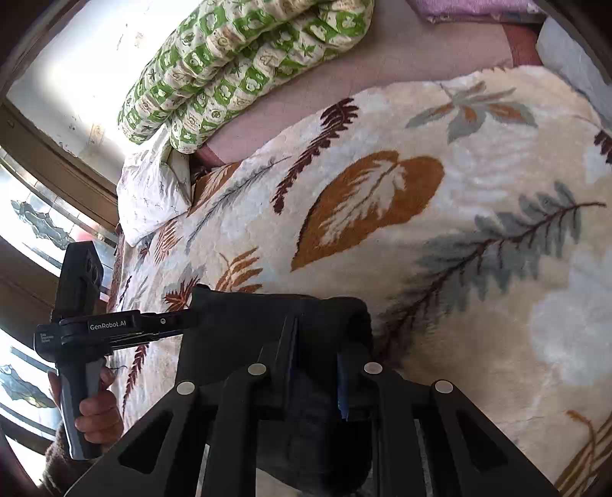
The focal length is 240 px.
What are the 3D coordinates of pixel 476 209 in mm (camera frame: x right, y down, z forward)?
(124, -40, 143)

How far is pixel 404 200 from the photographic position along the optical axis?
0.185 m

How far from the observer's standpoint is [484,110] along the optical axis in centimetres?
16.9

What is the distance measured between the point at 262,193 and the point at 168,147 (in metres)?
0.361

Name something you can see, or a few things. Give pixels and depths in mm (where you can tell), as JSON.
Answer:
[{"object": "green patterned quilt", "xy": [245, 57]}, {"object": "window", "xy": [30, 237]}, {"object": "white pillow", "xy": [157, 191], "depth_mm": 451}, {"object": "pants", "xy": [245, 329], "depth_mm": 166}]

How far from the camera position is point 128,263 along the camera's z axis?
25.53 inches

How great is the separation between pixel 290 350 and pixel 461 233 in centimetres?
13.9

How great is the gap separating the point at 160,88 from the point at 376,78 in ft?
1.089

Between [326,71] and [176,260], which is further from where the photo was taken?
[176,260]

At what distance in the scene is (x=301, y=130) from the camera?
0.349m

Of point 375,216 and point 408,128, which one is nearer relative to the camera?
point 375,216

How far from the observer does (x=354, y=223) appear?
8.05 inches

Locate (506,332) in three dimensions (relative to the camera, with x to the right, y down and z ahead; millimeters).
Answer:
(118, 42, 101)

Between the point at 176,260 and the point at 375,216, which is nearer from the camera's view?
the point at 375,216

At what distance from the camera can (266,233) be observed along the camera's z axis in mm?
272

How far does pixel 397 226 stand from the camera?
0.179 metres

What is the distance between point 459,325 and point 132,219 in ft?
2.431

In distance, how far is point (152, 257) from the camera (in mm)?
517
